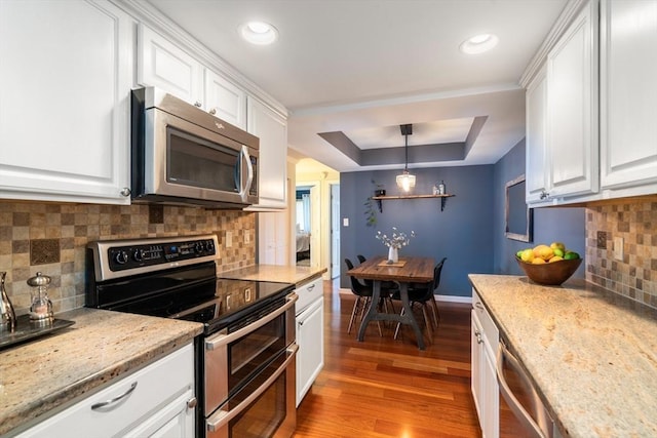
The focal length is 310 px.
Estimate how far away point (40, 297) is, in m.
1.047
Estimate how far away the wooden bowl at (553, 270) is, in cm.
165.7
